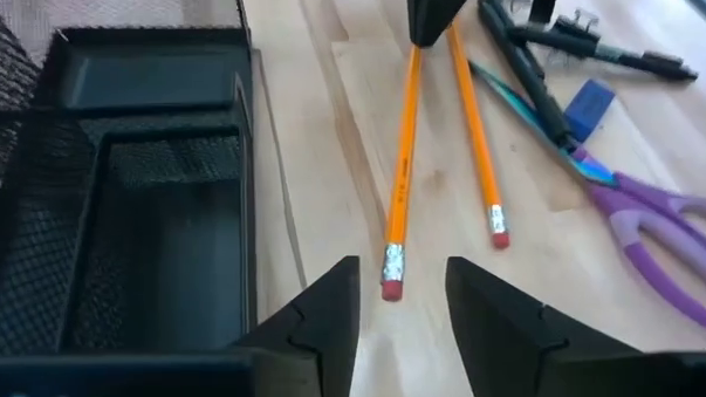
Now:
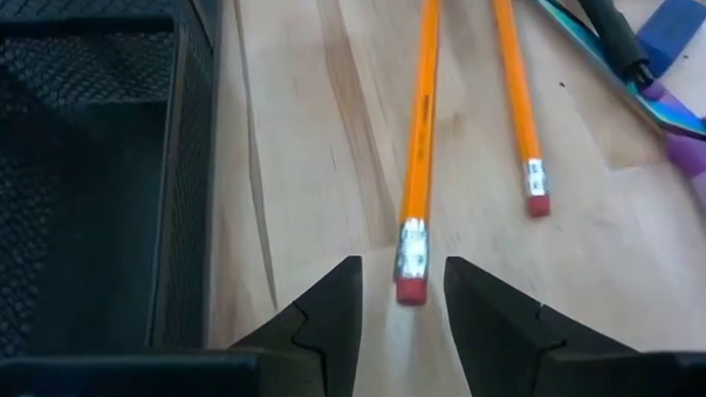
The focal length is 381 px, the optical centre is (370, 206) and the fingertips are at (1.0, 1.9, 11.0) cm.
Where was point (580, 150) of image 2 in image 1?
[528, 198]
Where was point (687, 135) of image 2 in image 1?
[603, 185]
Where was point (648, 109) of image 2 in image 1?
[575, 167]
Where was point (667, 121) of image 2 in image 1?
[588, 175]
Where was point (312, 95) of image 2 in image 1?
[328, 160]
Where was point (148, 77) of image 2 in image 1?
[206, 165]
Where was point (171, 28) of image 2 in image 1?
[236, 134]
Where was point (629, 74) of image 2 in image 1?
[560, 141]
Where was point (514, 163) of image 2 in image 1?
[481, 209]
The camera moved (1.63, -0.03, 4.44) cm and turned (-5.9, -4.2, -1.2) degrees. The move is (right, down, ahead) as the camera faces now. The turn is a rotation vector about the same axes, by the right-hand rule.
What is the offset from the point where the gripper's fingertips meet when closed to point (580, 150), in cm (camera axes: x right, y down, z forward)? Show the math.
Match in image 1: (528, 198)
Lens distortion: small, but the point shifts too little to triangulate reliably
Estimated depth ≈ 15.0 cm
Right of the camera = (x - centre x) · depth / focal length = (580 - 370) · 15.0 / 381 = 8.3 cm
Down from the camera = (y - centre y) · depth / focal length = (150 - 206) · 15.0 / 381 = -2.2 cm
Offset = (right, down, depth) - fingertips = (8.3, -2.2, 15.0) - (1.0, 1.9, 11.0) = (7.3, -4.1, 4.0) cm
Would the fingertips close on that exact spot? no
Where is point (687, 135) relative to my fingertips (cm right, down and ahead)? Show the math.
Match in image 1: (603, 185)
Lens distortion: small
With the camera's turn undone = (603, 185) rotated by (5.9, 4.2, 1.2) degrees = (647, 149)
Parallax in x = 647 - 687 = -40 px
Pixels from centre = 647 - 370 = 277 px
Depth = (focal length · move right - pixels from centre · move ahead) / parallax = (381 · 1.63 - 277 · 4.44) / (-40) = (621.03 - 1229.88) / (-40) = -608.85 / (-40) = 15.2 cm
Right of the camera ≈ 12.9 cm
Down from the camera ≈ -2.9 cm
Offset = (right, down, depth) - fingertips = (12.9, -2.9, 15.2) - (1.0, 1.9, 11.0) = (11.9, -4.8, 4.2) cm
Would the fingertips close on that exact spot? no
